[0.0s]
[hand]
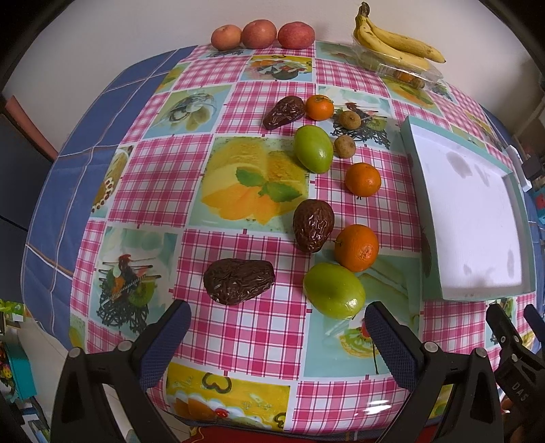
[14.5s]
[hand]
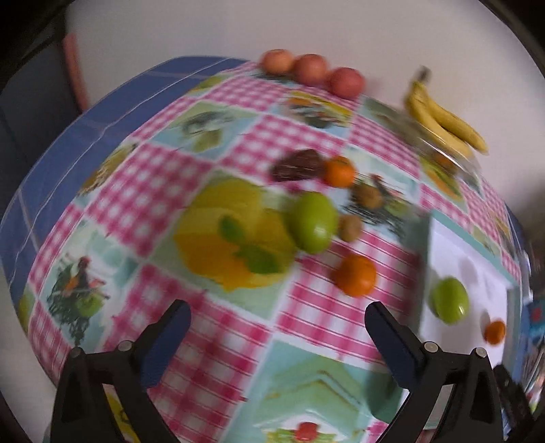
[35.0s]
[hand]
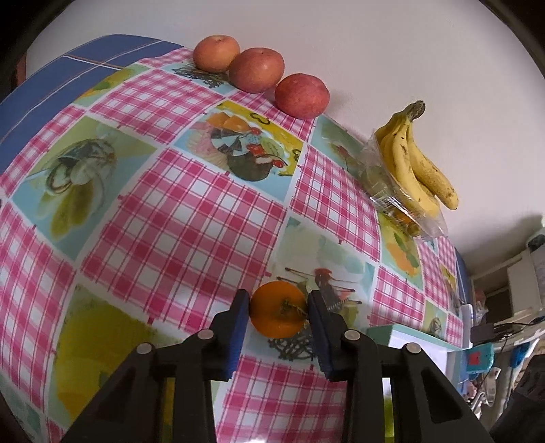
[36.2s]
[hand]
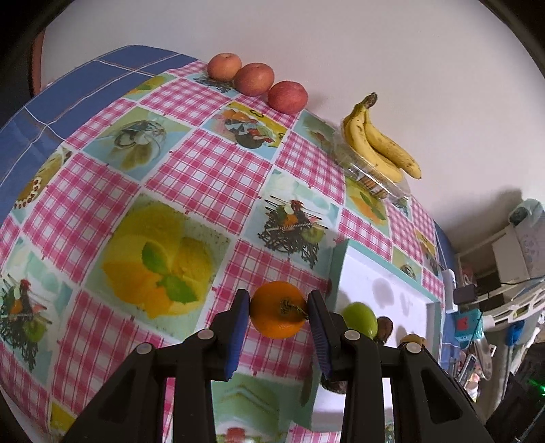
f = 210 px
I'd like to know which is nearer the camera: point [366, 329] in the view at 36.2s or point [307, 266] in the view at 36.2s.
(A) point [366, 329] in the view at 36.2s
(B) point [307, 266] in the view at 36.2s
(A) point [366, 329] in the view at 36.2s
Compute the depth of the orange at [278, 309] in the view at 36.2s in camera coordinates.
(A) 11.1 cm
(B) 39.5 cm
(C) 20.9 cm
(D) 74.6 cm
(A) 11.1 cm
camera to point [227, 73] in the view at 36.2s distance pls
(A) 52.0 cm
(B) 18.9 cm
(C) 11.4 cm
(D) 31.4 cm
(D) 31.4 cm
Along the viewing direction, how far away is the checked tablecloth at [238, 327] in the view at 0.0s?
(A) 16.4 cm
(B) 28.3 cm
(A) 16.4 cm
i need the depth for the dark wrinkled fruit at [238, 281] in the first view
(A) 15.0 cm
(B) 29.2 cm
(A) 15.0 cm
